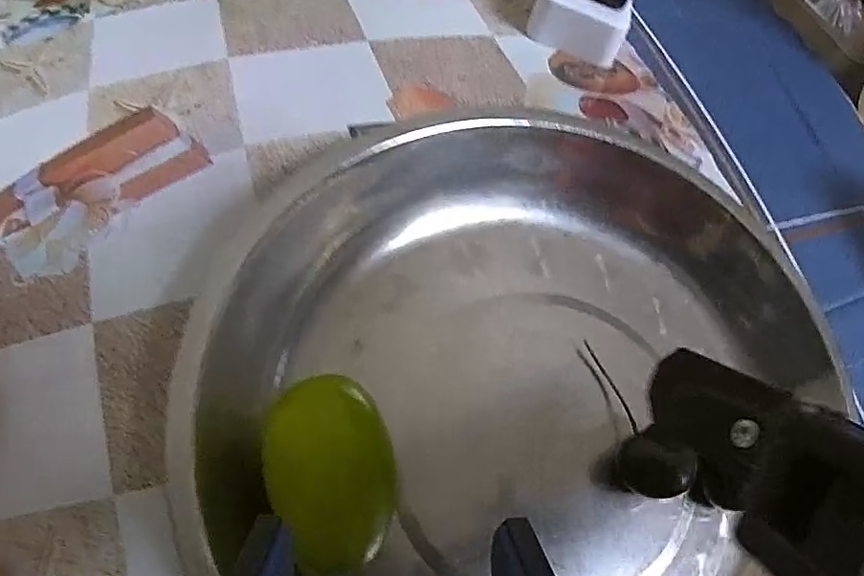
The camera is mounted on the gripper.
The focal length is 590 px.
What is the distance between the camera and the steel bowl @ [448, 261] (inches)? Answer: I'd estimate 8.1 inches.
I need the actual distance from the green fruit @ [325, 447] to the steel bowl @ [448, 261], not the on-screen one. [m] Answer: Just about 0.091 meters.
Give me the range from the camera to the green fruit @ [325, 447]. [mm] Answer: Estimated at 150 millimeters.
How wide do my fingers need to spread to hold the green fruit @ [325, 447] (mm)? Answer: About 35 millimeters across.
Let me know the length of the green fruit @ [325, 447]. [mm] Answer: Looks like 51 millimeters.
